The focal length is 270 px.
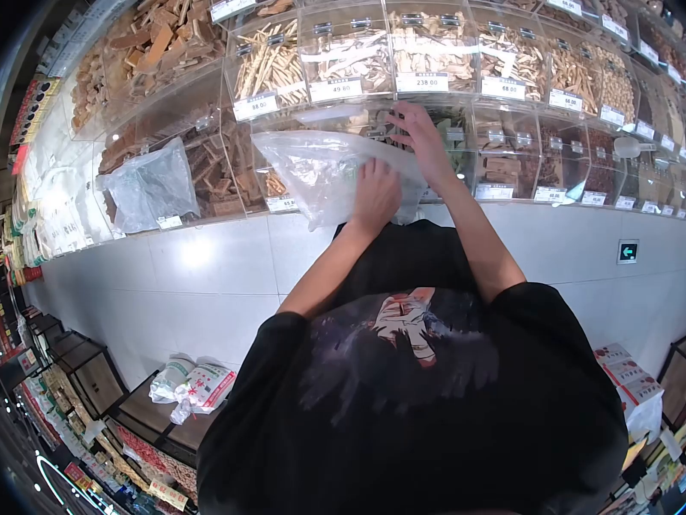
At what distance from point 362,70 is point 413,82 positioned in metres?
0.120

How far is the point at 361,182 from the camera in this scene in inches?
18.83

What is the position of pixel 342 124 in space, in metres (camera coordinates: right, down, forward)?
(-0.004, -0.320, 0.584)

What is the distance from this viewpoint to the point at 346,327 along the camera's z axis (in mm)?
315

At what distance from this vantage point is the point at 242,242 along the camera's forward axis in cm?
161.6

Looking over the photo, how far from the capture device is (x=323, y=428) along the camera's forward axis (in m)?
0.191

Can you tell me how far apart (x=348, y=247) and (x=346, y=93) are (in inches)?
11.85

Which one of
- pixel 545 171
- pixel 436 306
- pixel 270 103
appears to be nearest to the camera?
pixel 436 306

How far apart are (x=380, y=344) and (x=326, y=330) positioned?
0.091m

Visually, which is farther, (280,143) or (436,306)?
(280,143)

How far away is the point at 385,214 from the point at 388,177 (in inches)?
2.70

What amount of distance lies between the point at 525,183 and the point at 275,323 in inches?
27.37

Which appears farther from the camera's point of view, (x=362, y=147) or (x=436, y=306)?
(x=362, y=147)

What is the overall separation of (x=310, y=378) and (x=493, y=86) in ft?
1.924

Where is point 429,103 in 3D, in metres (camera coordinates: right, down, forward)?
(0.186, -0.343, 0.492)

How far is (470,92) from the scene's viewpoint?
1.357 feet

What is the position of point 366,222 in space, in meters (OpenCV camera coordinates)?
(0.041, -0.062, 0.461)

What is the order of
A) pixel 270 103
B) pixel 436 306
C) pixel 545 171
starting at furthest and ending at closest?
pixel 545 171, pixel 270 103, pixel 436 306

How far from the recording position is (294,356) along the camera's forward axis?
0.980 ft

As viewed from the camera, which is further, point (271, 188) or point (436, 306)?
point (271, 188)

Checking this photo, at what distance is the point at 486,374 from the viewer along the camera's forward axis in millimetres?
210

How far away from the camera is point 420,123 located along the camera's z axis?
328 millimetres

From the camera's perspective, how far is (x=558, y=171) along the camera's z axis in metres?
0.569
